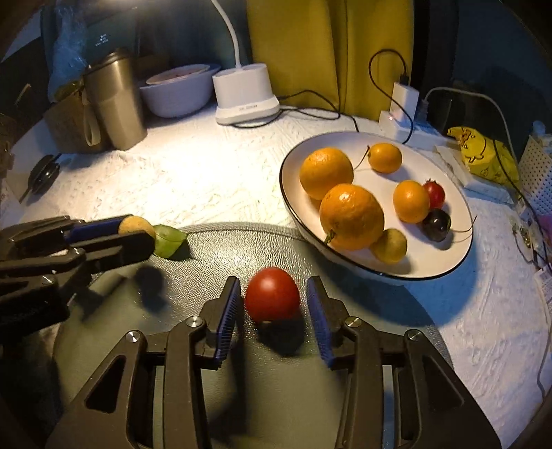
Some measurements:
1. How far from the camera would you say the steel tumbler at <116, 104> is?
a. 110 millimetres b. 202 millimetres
b. 202 millimetres
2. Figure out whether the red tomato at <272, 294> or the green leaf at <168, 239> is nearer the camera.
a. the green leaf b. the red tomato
b. the red tomato
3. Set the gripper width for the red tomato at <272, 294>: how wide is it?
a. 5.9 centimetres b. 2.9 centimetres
b. 2.9 centimetres
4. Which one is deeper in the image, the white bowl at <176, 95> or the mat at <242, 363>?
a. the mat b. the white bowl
b. the white bowl
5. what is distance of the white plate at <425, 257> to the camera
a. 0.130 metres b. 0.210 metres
a. 0.130 metres
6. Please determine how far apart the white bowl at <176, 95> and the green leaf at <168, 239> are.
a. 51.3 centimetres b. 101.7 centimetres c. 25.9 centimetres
c. 25.9 centimetres
